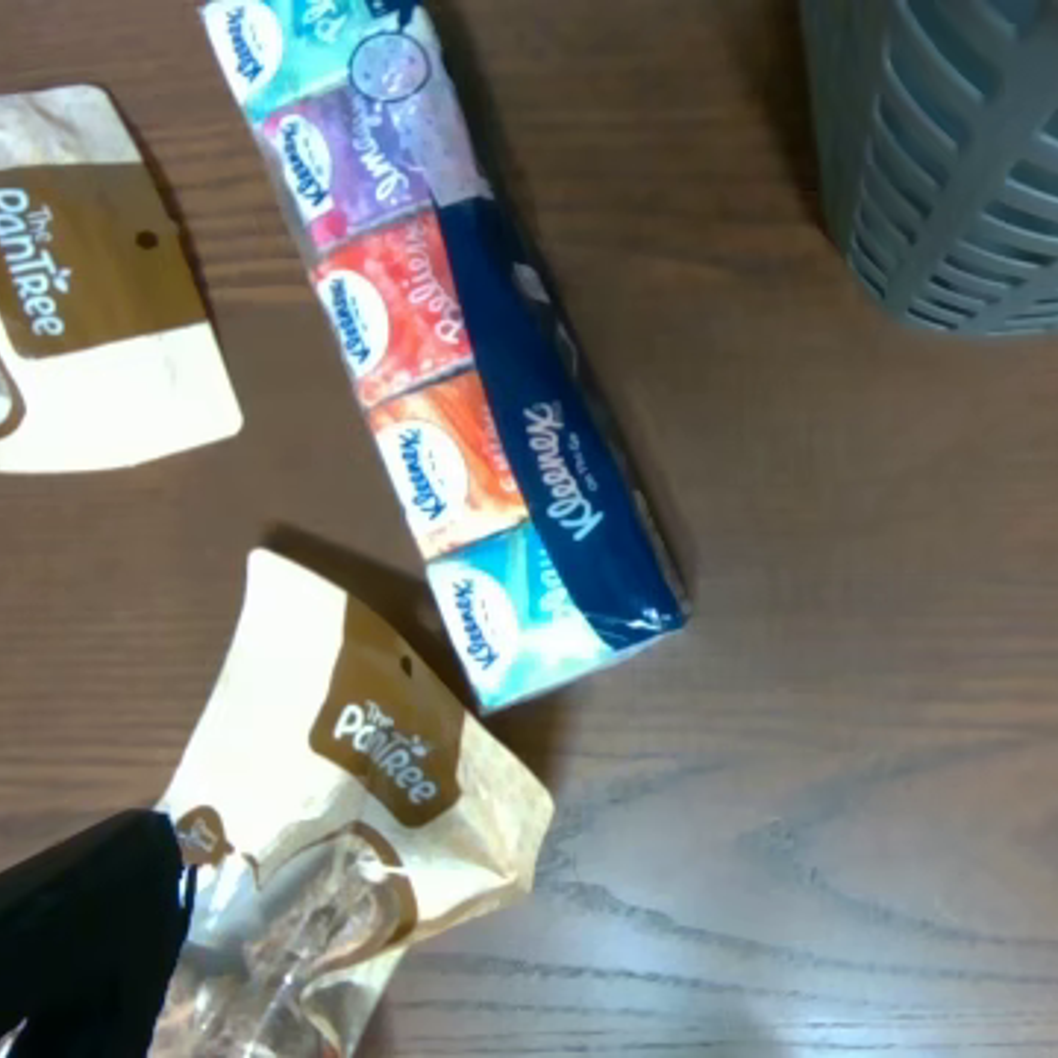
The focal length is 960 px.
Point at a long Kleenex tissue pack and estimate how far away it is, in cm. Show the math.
Pixel: (495, 439)
Endpoints: (343, 360), (542, 278)
Apparent size = √((542 − 343)² + (360 − 278)²) = 215 px
Physical size ≈ 7.2 cm
Depth = focal length × physical size / apparent size = 960 × 7.2 / 215 = 32.1 cm
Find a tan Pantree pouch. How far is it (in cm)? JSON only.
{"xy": [357, 809], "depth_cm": 33.2}
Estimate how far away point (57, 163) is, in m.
0.354
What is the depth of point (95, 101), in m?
0.380
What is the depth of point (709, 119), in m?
0.372
